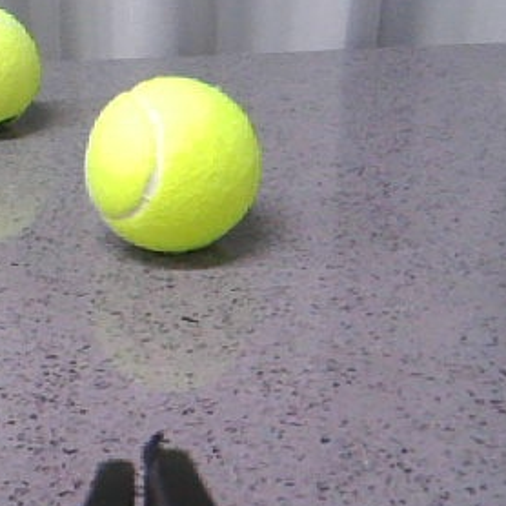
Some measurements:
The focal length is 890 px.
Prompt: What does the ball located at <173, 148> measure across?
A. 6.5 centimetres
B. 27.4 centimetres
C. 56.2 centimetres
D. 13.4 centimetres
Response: A. 6.5 centimetres

